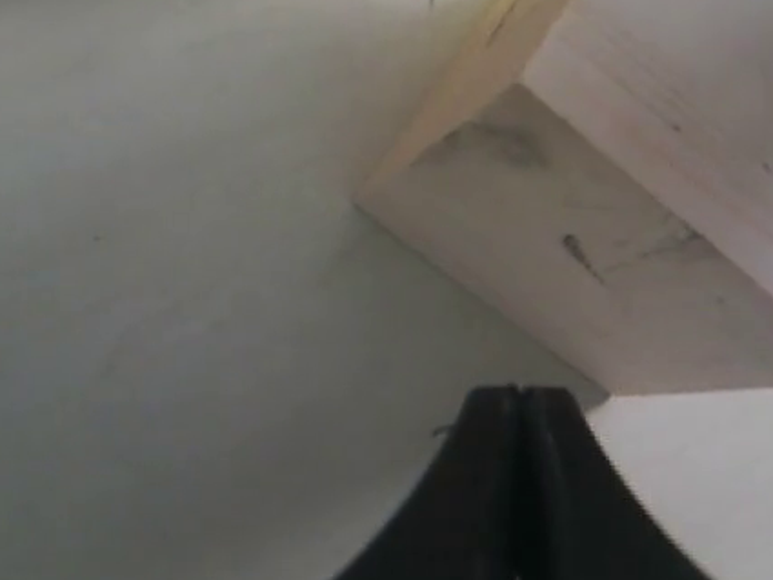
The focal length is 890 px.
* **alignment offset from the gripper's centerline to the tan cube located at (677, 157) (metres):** 0.022 to the right and 0.033 up
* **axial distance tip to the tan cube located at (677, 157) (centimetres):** 2.8
